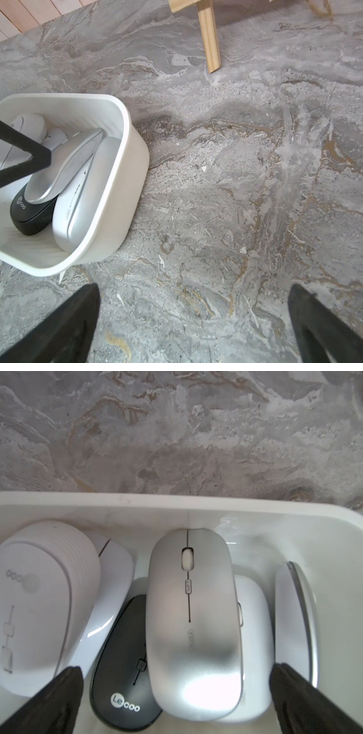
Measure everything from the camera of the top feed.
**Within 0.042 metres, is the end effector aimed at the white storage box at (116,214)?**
No.

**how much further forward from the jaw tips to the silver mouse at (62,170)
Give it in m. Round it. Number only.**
0.13

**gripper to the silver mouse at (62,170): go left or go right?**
left

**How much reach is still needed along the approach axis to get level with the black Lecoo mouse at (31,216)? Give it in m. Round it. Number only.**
0.13

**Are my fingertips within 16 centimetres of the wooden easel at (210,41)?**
No.

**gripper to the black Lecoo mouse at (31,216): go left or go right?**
left

